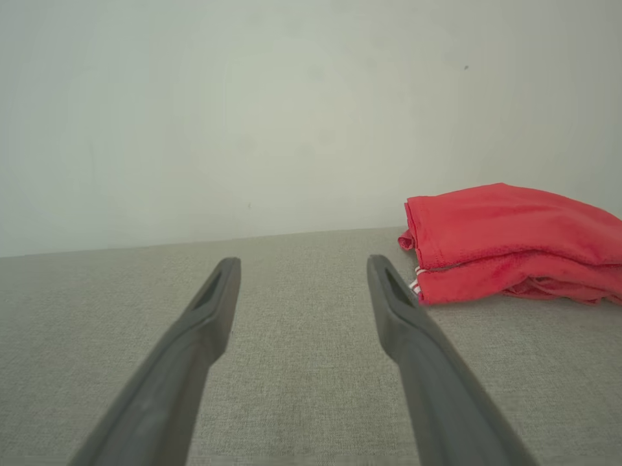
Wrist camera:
The surface at (595, 383) or the surface at (242, 133), which one's closer? Answer: It's the surface at (595, 383).
What distance separates the surface at (595, 383) from the surface at (591, 60), in centimeters? Answer: It comes to 56.1 cm.
The surface at (404, 295) is how far from the camera, in centimeters? Answer: The camera is 9.4 cm from the surface at (404, 295).
Guess how far the surface at (306, 285) is from the lens. [centimeters] Answer: Close to 32.5 cm.
how far away is the surface at (286, 407) from the camera in this shot
[centimeters] Answer: That's 19.9 cm.
